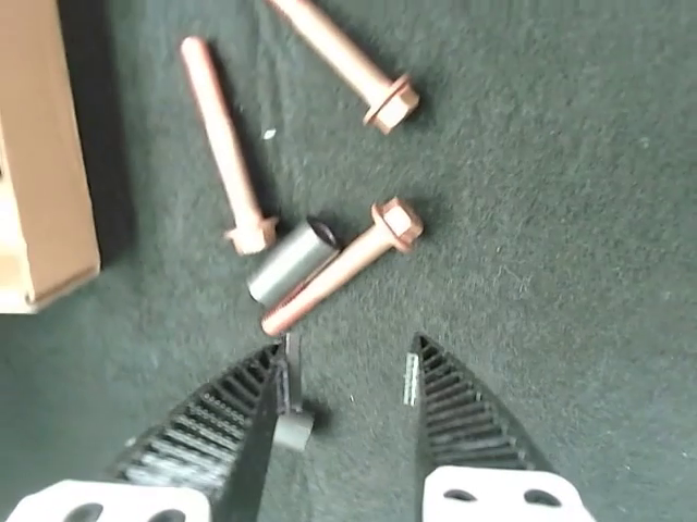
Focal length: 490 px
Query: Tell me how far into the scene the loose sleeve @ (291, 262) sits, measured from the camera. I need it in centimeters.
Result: 16.6
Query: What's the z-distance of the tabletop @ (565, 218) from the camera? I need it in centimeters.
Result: 16.8
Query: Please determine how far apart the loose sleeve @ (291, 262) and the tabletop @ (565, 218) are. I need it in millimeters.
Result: 94
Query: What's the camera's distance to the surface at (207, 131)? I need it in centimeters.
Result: 16.7
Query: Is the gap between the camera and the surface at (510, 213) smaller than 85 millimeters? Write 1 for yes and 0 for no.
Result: 0
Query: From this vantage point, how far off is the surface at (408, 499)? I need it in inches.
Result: 9.0
